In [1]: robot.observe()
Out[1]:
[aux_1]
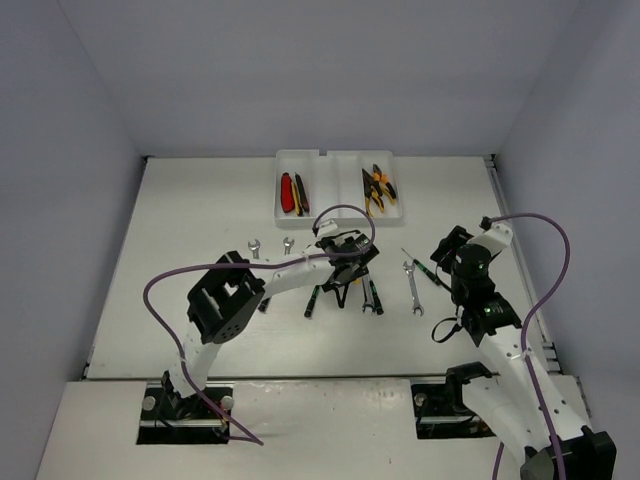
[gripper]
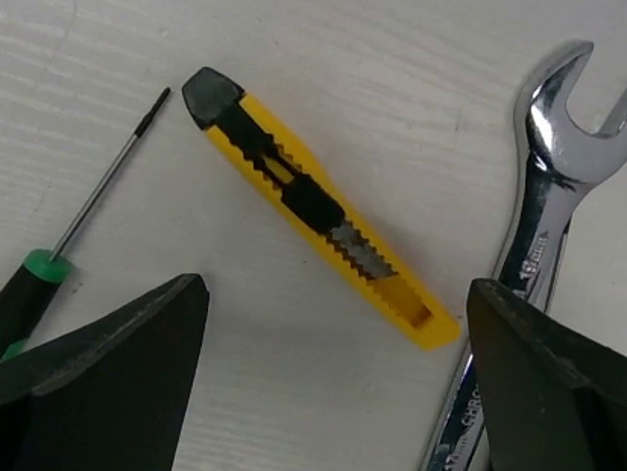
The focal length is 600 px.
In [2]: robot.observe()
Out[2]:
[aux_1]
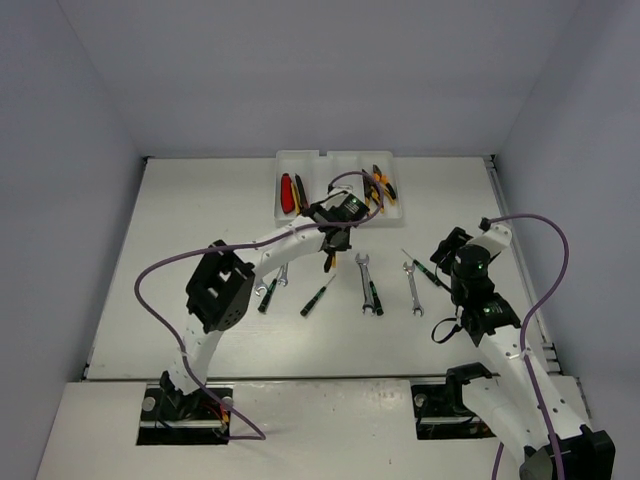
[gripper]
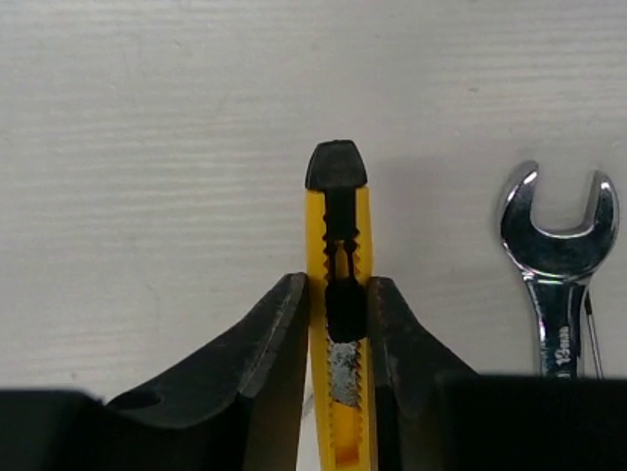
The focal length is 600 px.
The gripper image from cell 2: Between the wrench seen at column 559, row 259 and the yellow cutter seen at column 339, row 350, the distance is 81mm.
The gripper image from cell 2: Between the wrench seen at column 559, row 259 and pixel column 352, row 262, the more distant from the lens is the wrench seen at column 559, row 259.
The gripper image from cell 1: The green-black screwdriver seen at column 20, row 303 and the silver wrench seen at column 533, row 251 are 134mm apart.
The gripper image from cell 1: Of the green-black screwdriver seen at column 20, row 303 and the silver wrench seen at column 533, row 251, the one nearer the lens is the green-black screwdriver.
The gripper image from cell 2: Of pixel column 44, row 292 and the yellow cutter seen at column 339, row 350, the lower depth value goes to the yellow cutter seen at column 339, row 350.
